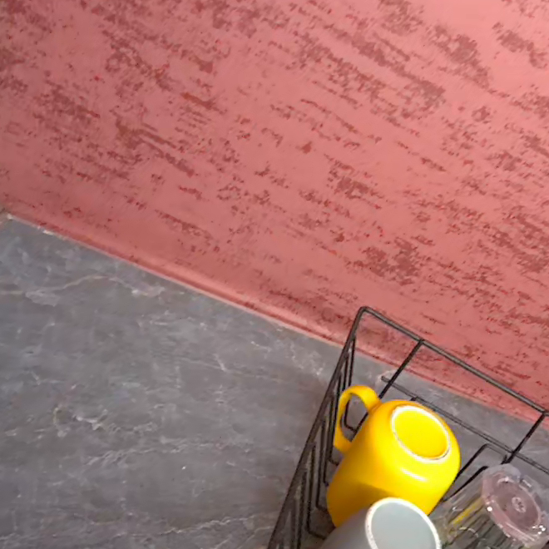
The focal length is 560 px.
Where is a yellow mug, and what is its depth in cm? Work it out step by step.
Position in the image: (399, 456)
Endpoints: (343, 454), (459, 468)
Apparent size = sqrt((459 - 343)^2 + (468 - 454)^2) = 117 px
True size: about 8.9 cm
Distance = focal length * true size / apparent size = 560 * 8.9 / 117 = 42.6 cm
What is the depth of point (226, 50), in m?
0.493
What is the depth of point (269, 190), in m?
0.573
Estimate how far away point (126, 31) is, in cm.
48.7
